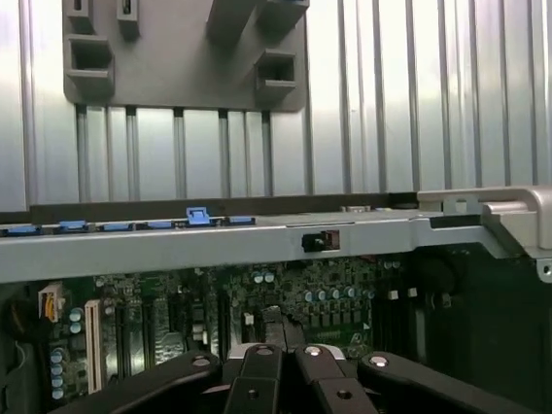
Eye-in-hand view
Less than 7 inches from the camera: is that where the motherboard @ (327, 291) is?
no
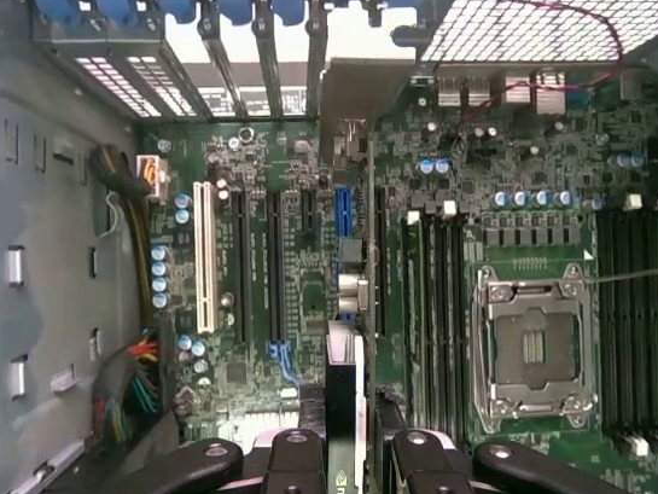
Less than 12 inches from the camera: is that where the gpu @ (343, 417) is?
yes
